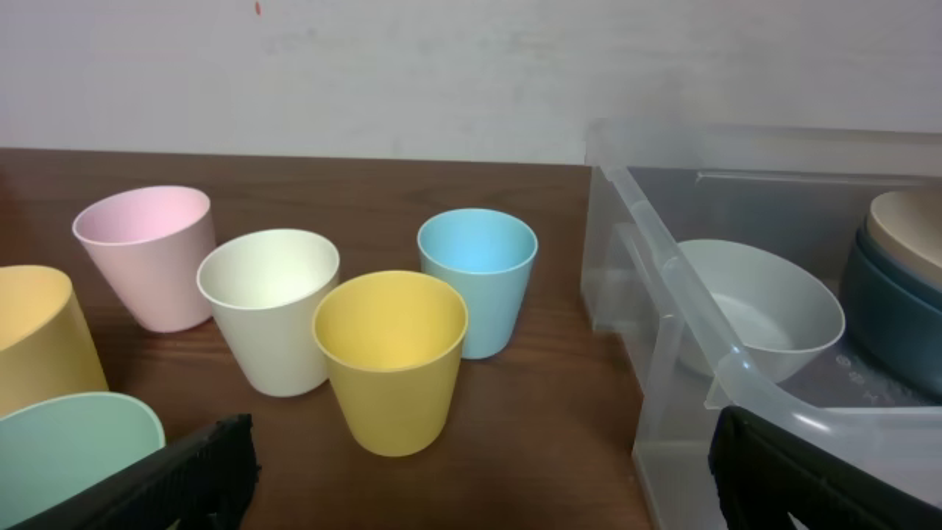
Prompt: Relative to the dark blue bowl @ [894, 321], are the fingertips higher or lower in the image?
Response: Lower.

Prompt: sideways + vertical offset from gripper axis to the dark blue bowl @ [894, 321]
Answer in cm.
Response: Right by 27.1 cm; down by 9.4 cm.

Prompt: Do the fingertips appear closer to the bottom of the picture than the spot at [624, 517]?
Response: No.

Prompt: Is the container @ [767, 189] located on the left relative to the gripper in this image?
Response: No.

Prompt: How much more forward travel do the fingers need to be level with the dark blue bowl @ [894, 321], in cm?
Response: 18.8 cm.

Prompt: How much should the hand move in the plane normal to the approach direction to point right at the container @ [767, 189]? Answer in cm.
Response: Right by 22.7 cm; down by 3.6 cm.

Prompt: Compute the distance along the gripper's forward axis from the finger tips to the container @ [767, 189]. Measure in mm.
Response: 287 mm.

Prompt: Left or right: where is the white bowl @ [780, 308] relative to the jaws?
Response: Right.

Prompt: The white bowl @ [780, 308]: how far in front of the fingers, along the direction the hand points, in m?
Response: 0.224 m.

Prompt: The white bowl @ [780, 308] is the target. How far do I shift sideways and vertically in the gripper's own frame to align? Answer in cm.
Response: Right by 22.1 cm; down by 10.6 cm.

